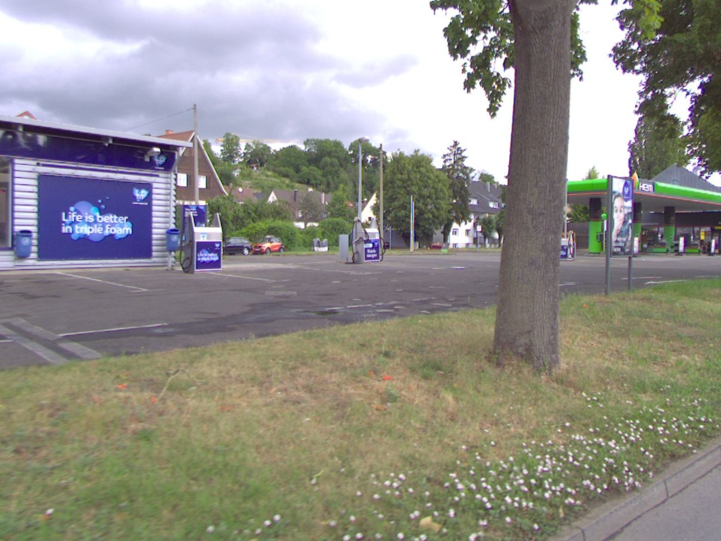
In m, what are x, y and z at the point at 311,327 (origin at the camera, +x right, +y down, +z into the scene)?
(-0.69, 0.76, 8.41)

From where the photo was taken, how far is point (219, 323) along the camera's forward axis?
877 centimetres

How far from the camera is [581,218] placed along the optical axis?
7946 cm

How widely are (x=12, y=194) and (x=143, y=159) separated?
13.3 ft

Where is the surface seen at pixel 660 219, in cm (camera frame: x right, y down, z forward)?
(3292, -550, 6685)

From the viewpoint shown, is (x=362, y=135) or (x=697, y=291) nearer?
(x=697, y=291)

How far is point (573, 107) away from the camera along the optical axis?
552 cm

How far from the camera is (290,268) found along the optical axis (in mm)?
20658

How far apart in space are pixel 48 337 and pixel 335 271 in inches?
479

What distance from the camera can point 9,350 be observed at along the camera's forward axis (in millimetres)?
6522

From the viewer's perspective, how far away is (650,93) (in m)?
12.6

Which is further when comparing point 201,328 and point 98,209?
point 98,209

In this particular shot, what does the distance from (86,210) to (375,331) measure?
44.7 ft

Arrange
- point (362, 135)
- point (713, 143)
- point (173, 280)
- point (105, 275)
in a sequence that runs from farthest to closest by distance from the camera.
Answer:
point (362, 135)
point (713, 143)
point (105, 275)
point (173, 280)

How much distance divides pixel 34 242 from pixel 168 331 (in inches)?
424

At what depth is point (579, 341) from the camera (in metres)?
7.22

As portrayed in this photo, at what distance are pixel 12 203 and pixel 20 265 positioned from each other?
165 cm

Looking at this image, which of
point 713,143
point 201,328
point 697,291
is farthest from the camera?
point 713,143

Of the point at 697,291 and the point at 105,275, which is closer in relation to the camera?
the point at 697,291

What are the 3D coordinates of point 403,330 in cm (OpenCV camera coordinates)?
(50, 67, 702)

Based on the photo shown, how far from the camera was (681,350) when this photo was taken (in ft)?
24.0

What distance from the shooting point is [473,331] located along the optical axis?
6.52 meters

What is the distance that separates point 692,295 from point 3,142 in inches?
673
